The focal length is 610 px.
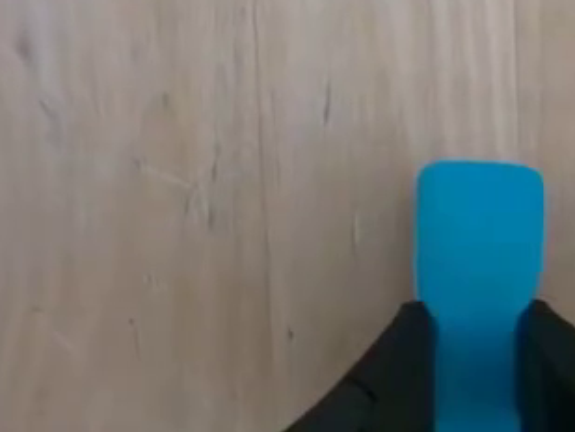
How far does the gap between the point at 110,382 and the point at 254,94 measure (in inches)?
2.07

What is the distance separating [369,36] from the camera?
9.8cm

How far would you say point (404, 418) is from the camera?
63 millimetres

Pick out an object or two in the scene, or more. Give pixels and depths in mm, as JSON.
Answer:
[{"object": "light-blue block", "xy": [481, 323], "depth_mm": 91}]

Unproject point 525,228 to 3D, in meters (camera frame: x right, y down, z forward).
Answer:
(0.037, 0.002, 0.090)

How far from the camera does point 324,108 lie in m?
0.100

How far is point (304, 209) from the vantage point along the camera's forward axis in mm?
101

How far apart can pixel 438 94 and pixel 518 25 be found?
18 millimetres

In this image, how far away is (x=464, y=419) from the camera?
3.58 inches

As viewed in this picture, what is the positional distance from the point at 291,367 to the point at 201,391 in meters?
0.015

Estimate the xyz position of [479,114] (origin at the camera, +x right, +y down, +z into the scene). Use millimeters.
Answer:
(32, -17, 97)

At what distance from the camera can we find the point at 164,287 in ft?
0.341

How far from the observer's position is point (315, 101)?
0.327 ft

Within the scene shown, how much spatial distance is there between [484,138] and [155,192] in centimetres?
5.4

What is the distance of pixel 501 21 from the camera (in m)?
0.096
